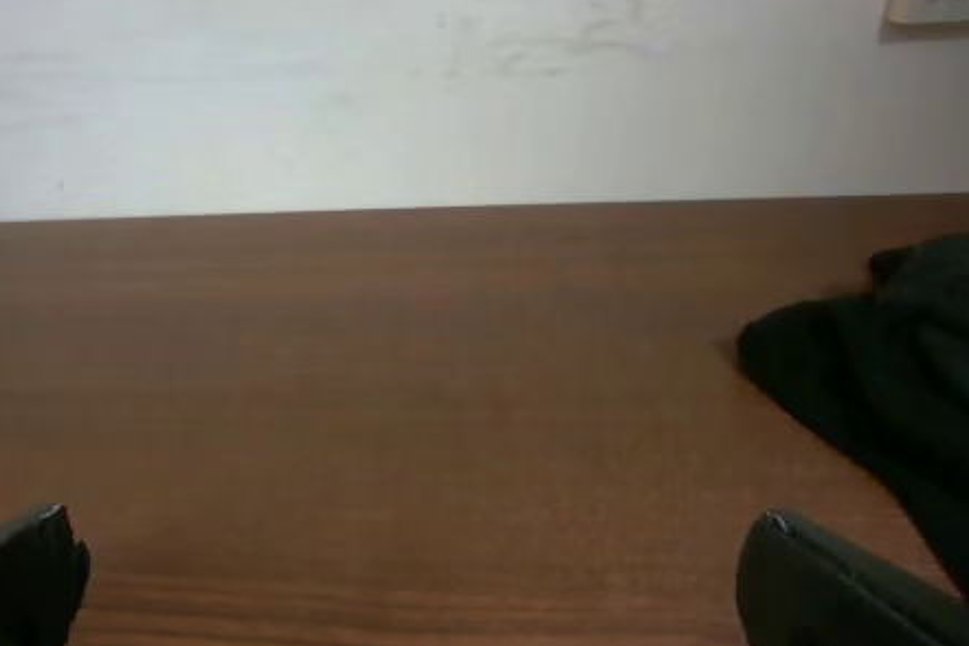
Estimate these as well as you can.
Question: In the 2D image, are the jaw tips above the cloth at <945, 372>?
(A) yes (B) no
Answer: (B) no

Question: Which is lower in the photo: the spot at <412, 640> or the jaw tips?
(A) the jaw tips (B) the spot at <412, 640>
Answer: (B) the spot at <412, 640>

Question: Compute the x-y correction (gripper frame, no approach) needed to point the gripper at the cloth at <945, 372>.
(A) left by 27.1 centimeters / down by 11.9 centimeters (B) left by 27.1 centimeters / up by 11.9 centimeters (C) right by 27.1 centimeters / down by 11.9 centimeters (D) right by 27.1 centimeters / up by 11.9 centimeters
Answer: (C) right by 27.1 centimeters / down by 11.9 centimeters

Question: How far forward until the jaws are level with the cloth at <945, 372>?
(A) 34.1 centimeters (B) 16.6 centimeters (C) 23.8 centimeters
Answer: (C) 23.8 centimeters

